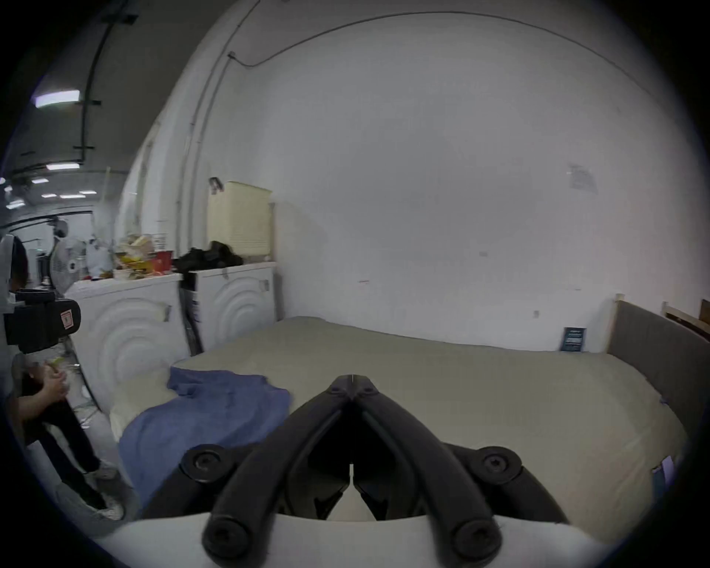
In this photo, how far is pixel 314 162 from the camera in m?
1.240

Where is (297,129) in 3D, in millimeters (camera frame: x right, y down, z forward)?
(-433, -1157, 1257)

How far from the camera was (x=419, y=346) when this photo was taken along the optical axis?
95.0cm

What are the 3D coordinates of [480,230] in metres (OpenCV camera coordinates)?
(0.628, -0.273, 0.917)

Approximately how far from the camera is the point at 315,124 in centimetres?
119.5

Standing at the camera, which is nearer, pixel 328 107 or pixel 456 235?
pixel 456 235

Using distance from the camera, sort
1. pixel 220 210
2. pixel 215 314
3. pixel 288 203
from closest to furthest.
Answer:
pixel 215 314, pixel 220 210, pixel 288 203

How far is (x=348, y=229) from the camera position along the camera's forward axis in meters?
1.210

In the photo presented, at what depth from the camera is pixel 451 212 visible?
96.3 cm

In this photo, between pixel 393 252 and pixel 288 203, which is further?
pixel 288 203

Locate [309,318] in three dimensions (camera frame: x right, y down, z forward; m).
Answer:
(-0.291, 0.219, 1.305)

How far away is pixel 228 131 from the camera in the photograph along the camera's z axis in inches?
58.91

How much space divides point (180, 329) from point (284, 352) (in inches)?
20.17

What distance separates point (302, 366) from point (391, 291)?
63.5 centimetres

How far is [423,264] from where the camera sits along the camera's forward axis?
3.480ft

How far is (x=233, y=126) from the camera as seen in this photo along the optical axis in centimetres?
152.4

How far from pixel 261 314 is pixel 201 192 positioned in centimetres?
129.1

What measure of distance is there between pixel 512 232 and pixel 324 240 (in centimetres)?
107.8

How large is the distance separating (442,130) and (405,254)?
75.3cm

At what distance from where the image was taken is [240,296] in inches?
41.74

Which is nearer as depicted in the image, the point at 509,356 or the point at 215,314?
the point at 509,356

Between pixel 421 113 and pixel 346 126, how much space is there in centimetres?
47.8

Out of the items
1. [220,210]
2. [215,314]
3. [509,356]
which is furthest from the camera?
[220,210]
